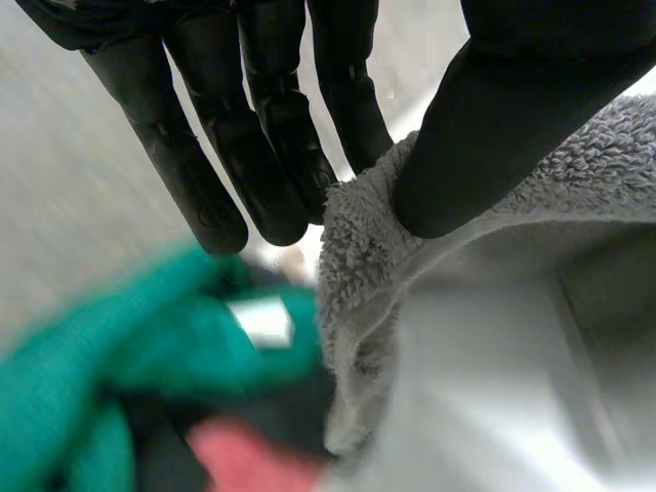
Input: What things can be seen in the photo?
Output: There is a black robot hand, a fluffy grey cloth, a blurry green cloth, something red, and a smooth pale surface.
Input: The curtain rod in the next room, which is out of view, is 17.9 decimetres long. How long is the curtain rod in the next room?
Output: The curtain rod is 17.9 decimetres long.
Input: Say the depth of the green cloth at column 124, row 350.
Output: 0.243 m
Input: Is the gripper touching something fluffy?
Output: Yes, it is.
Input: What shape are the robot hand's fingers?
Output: They are long and narrow with rounded tips.
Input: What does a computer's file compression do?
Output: It makes files take up less storage space.
